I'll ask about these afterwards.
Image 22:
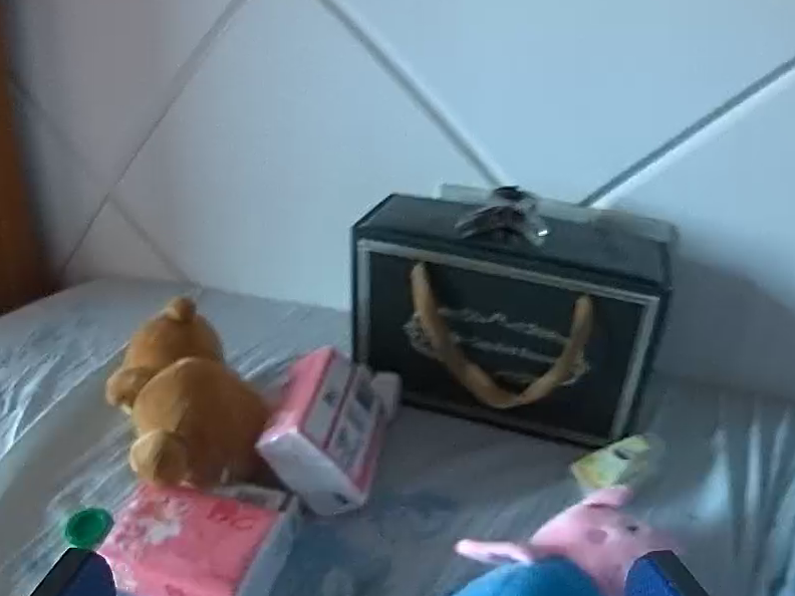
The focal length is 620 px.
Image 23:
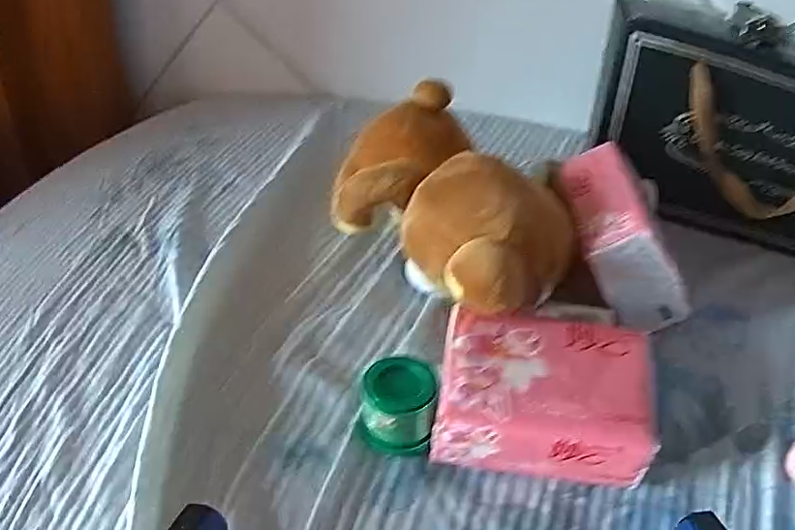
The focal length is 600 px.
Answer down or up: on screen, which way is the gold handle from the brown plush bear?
up
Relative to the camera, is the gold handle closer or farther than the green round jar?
farther
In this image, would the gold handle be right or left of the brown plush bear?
right
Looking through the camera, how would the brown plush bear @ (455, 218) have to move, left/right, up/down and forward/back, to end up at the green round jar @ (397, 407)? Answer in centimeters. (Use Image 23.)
left: 2.8 centimetres; down: 9.7 centimetres; back: 3.3 centimetres
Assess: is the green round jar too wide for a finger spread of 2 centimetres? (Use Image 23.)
yep
